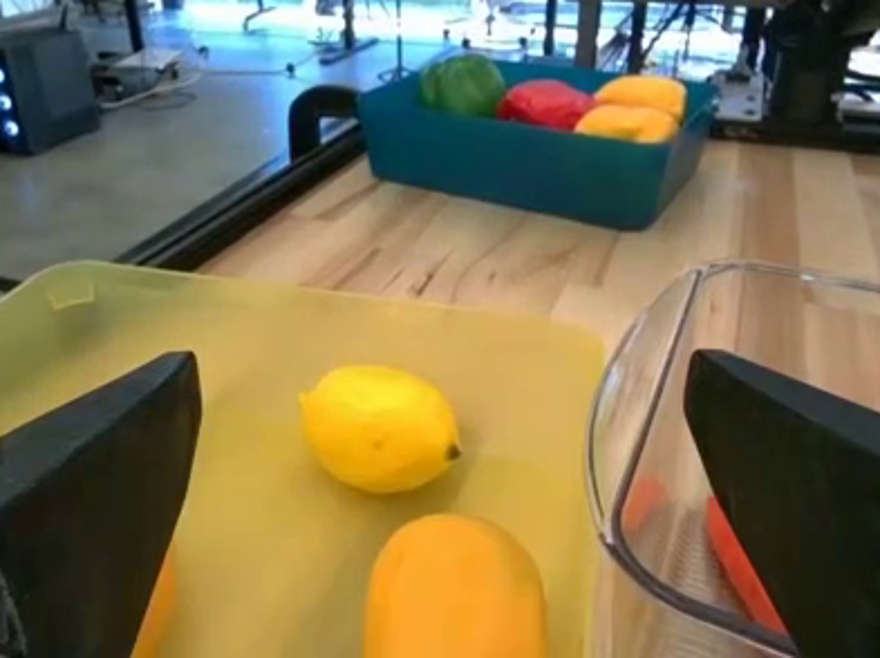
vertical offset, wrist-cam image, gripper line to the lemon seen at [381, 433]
Down: 98 mm.
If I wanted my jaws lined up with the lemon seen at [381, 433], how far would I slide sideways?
Left: 9 mm.
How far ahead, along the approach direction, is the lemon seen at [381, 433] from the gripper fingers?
Around 138 mm.
